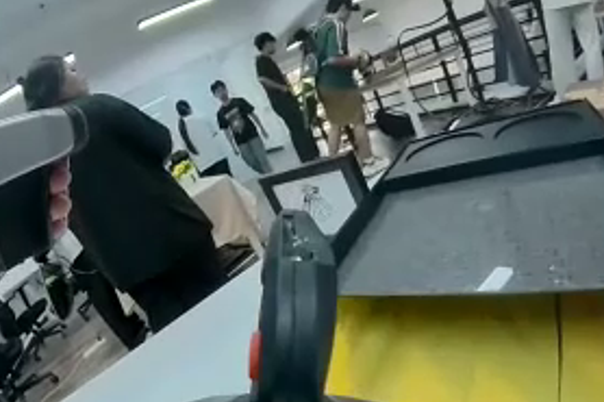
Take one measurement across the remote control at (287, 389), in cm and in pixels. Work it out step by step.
Physical size ≈ 1.6 cm
Edges: (253, 386), (322, 394)
Size in the image = √((322 − 253)² + (394 − 386)²) = 69 px
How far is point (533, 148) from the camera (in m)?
0.209
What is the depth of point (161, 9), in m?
4.874
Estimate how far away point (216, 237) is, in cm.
185.5
